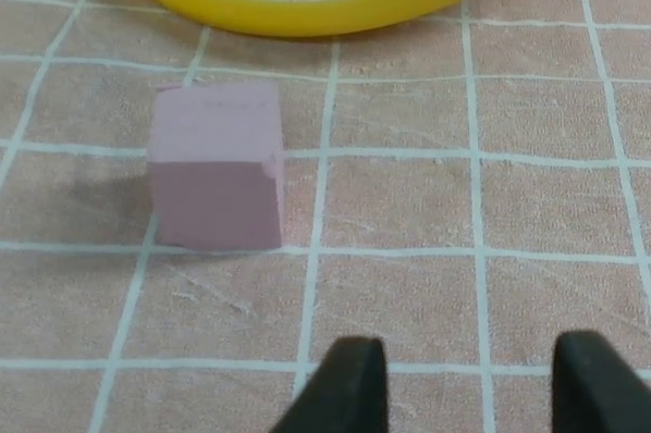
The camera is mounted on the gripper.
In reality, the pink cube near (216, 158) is 3.6 cm wide.
